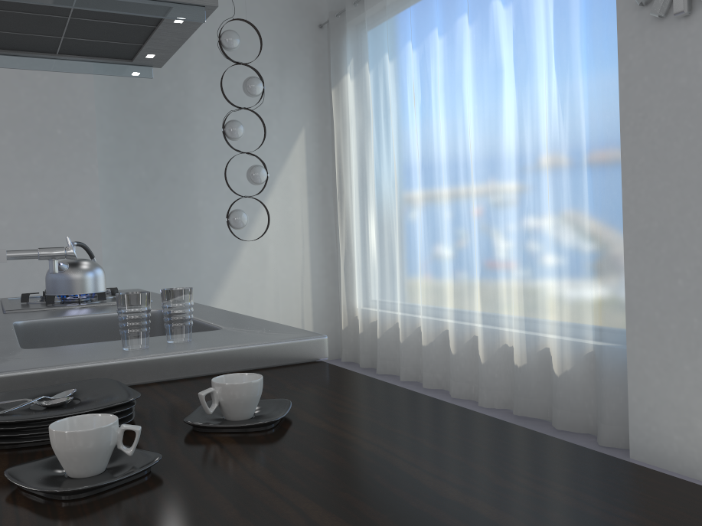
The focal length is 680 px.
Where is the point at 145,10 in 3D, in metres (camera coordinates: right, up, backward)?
(-0.75, 0.92, -2.46)

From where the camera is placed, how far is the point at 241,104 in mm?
5864

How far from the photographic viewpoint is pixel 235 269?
5860 millimetres

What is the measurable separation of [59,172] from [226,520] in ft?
13.8

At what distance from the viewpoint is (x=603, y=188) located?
11.3ft

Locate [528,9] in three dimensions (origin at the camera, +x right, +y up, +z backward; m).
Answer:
(1.02, 1.45, -3.90)

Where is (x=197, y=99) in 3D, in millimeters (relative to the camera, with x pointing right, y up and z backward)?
(-1290, 1380, -5682)

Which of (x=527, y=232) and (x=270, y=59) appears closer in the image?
(x=527, y=232)

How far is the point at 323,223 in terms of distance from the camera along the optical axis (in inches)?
246

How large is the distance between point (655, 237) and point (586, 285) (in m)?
0.59

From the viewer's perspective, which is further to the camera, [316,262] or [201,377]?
[316,262]

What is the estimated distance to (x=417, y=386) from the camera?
16.7 ft

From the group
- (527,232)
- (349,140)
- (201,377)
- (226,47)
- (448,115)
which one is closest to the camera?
(201,377)

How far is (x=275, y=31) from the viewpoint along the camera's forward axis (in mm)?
6003

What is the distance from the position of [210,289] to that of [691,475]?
12.8ft

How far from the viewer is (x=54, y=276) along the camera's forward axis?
2.52 metres

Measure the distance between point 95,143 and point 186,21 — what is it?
2042mm

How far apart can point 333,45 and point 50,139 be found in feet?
8.63

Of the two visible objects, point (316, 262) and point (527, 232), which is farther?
point (316, 262)

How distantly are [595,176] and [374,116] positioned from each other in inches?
90.1

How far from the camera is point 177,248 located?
5621 millimetres

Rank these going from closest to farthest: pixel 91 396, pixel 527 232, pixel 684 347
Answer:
1. pixel 91 396
2. pixel 684 347
3. pixel 527 232

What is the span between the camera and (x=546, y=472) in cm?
77
